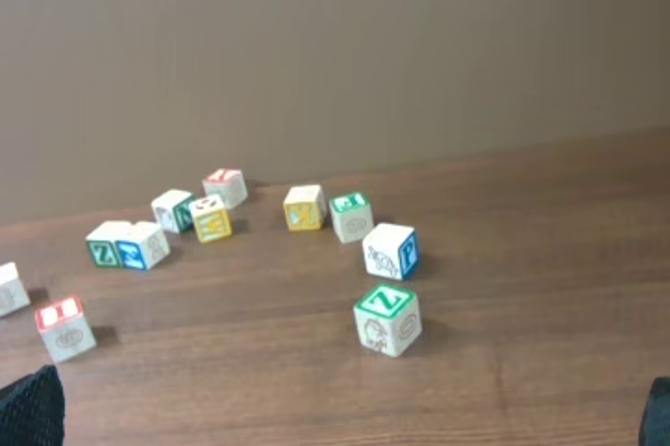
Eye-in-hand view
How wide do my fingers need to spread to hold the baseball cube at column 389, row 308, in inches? 1.6
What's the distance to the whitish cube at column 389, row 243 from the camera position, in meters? 0.443
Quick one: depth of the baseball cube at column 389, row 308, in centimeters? 37.1
